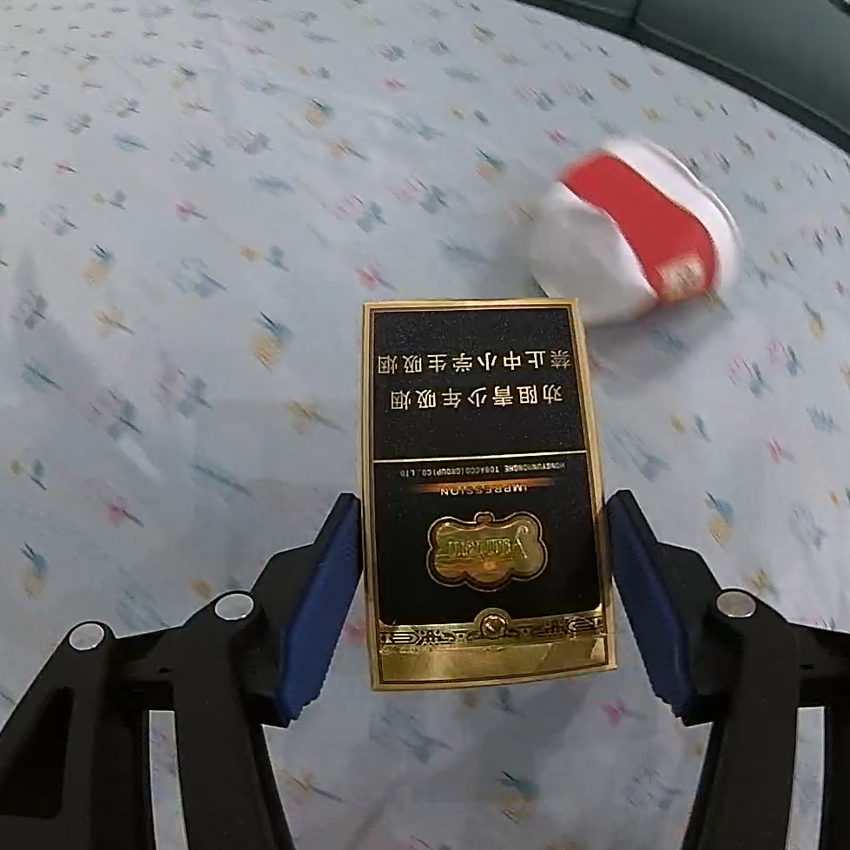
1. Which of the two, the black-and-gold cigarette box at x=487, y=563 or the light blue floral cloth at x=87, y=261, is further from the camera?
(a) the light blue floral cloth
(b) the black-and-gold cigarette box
a
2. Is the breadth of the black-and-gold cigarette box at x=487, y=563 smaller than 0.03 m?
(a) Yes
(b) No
b
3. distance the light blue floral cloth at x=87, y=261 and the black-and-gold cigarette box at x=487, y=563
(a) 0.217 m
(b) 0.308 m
a
